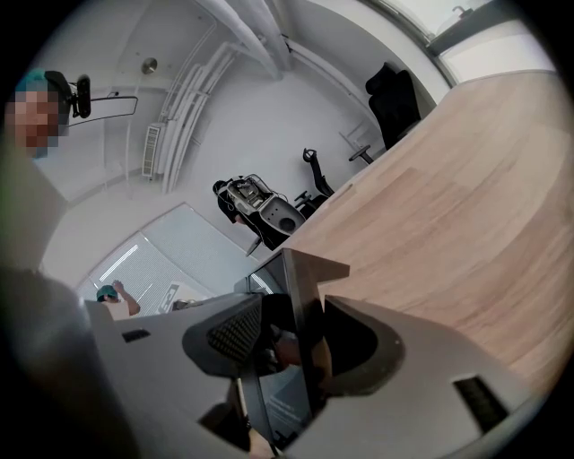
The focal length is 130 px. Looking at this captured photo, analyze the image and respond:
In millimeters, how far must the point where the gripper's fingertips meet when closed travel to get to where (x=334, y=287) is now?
127

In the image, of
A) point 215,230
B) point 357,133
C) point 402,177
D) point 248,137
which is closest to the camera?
point 402,177

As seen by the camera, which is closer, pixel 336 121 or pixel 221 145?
pixel 336 121

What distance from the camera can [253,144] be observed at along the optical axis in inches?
72.60

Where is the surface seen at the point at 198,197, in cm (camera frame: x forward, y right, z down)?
(246.2, -185.9, -65.7)

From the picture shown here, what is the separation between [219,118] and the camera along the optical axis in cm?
169.4

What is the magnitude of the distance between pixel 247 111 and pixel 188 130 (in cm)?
96.0

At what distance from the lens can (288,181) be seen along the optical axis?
6.654 feet

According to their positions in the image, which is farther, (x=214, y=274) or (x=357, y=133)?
(x=214, y=274)

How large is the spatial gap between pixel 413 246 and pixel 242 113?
8.098 feet

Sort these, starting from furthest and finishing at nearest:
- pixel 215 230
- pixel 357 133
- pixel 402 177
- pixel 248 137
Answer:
1. pixel 215 230
2. pixel 248 137
3. pixel 357 133
4. pixel 402 177

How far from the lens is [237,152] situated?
1.936 metres

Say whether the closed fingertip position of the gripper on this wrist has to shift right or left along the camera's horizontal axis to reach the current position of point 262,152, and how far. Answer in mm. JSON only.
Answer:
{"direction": "left", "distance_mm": 398}

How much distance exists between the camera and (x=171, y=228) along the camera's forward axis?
1.931m

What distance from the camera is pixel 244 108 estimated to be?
1.585 m

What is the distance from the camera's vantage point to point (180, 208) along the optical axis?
7.283 ft

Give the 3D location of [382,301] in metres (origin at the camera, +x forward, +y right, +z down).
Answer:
(0.125, 0.105, 0.081)

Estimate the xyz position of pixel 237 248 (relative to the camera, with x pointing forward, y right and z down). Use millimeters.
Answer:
(2637, -1049, 389)

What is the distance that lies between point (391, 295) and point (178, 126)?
104.21 inches

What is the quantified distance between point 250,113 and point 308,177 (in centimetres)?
131.5

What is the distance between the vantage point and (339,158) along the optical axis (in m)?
1.720

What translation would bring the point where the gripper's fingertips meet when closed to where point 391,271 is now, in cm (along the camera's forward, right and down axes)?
(3.2, 13.1, -0.2)

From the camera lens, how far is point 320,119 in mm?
1513

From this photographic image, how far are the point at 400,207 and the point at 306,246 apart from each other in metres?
0.263

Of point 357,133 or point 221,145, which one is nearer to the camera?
point 357,133

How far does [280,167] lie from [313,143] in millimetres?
590

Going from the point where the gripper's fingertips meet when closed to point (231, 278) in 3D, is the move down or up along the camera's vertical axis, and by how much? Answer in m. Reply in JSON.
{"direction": "down", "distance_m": 0.808}
